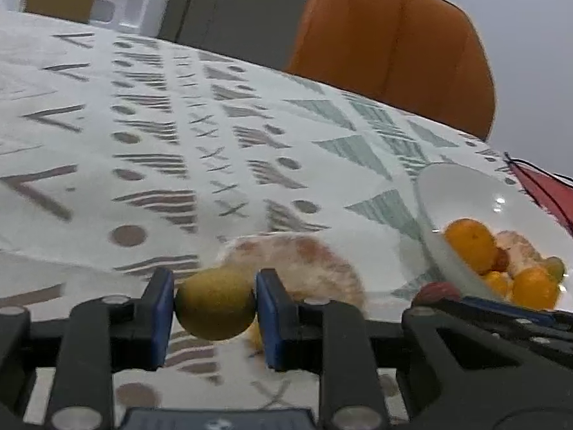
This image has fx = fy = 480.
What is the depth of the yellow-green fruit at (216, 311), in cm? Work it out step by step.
True size ≈ 2.1 cm
Edges: (203, 270), (225, 338)
Apparent size = √((225 - 203)² + (338 - 270)²) = 71 px
Depth = focal length × true size / apparent size = 480 × 2.1 / 71 = 14.2 cm
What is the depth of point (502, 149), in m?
1.16
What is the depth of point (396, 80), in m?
0.85
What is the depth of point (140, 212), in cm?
26.2
